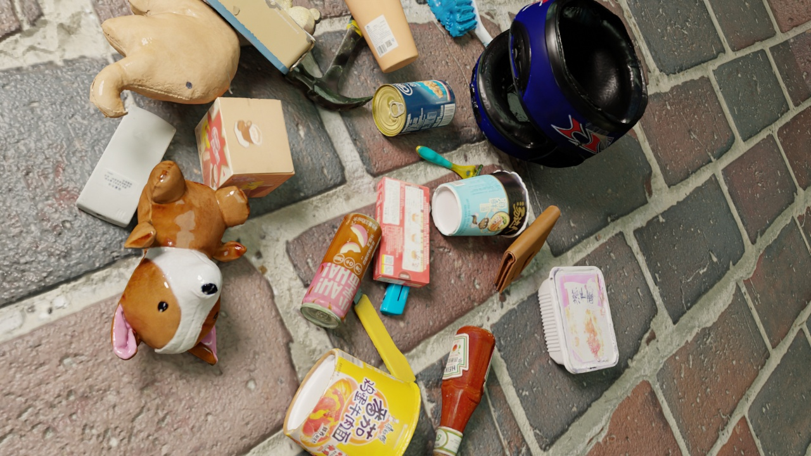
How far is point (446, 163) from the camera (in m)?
0.91
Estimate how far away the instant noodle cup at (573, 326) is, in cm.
98.3
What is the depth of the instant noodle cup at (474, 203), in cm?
89.1
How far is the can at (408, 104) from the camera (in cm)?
88.2
